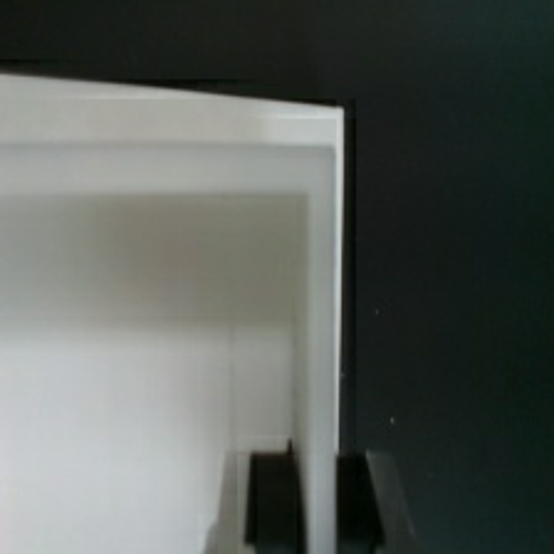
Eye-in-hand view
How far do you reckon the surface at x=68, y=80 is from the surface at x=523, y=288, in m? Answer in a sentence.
The estimated distance from the surface at x=523, y=288 to the surface at x=68, y=80 is 0.214 m.
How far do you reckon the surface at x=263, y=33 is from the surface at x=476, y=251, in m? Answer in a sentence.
The estimated distance from the surface at x=476, y=251 to the surface at x=263, y=33 is 0.115 m.
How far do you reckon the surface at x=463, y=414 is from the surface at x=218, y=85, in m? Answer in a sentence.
The estimated distance from the surface at x=218, y=85 to the surface at x=463, y=414 is 0.143 m.
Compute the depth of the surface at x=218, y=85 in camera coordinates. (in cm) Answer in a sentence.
The distance between the lens and the surface at x=218, y=85 is 17.1 cm.
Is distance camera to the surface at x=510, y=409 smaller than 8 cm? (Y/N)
N
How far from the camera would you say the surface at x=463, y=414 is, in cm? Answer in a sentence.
The surface at x=463, y=414 has a depth from the camera of 18.8 cm.
